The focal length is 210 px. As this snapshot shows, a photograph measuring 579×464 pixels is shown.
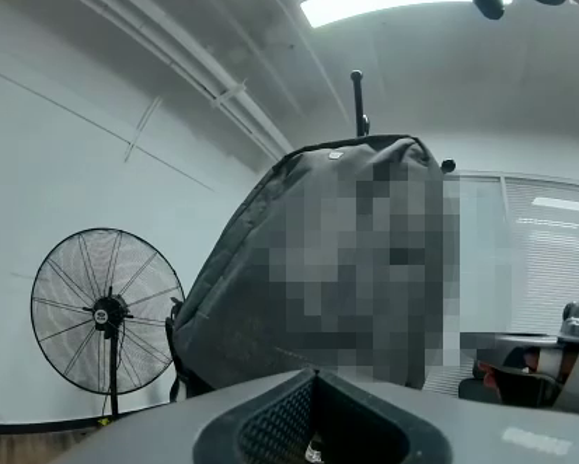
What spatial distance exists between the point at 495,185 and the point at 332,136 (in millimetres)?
1559

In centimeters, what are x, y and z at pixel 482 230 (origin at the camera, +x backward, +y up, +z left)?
(-115.7, 6.8, -135.0)

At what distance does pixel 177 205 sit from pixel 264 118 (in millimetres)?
1057

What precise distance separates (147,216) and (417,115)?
2.466 meters

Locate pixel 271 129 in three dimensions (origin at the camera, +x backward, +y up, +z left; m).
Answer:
(-1.957, 0.963, 0.179)

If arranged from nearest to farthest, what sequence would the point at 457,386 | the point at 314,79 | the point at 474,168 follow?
the point at 457,386 < the point at 474,168 < the point at 314,79

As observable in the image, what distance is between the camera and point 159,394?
1330mm

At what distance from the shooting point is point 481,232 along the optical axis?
3.800 ft

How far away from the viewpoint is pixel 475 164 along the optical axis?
1309mm

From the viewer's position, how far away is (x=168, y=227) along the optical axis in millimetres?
1662

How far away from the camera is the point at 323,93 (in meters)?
2.260

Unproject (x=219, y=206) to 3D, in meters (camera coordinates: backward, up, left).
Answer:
(-2.109, 0.261, 0.696)

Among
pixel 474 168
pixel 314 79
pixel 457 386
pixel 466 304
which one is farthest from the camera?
pixel 314 79

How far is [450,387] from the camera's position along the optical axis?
82.6 cm

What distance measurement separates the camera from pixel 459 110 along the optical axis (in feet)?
4.966

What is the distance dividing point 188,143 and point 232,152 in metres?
0.526

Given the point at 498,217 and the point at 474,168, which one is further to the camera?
the point at 474,168

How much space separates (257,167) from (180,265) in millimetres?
1476

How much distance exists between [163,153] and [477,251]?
248.9 centimetres

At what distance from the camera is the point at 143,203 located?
1.499m

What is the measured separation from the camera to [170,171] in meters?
1.693

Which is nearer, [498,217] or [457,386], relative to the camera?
[457,386]

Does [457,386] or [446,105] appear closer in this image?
[457,386]
